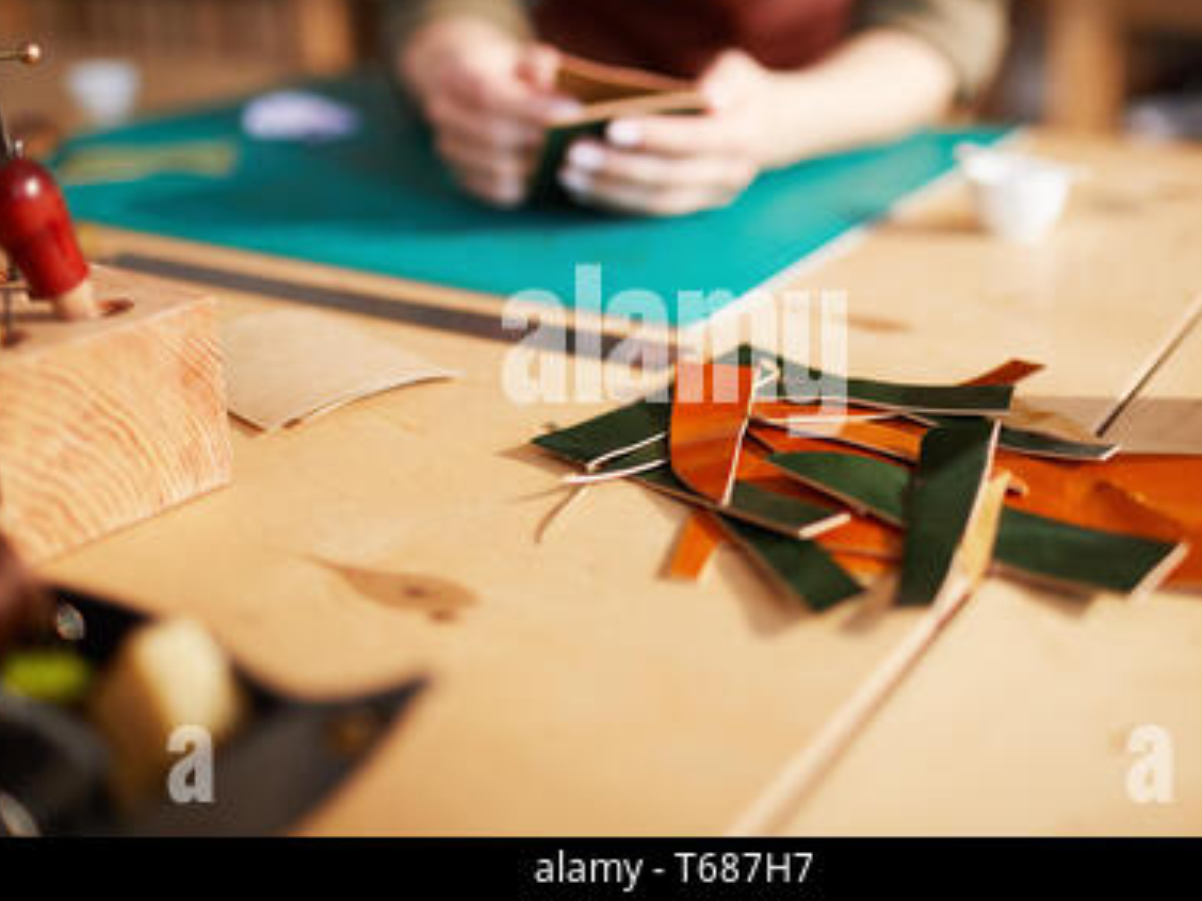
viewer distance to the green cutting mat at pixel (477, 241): 101.7 cm
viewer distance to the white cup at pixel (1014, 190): 99.9 cm
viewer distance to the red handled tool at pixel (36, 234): 61.7 cm
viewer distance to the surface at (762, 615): 61.2 cm
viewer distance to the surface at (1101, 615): 61.3 cm
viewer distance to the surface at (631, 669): 58.5 cm
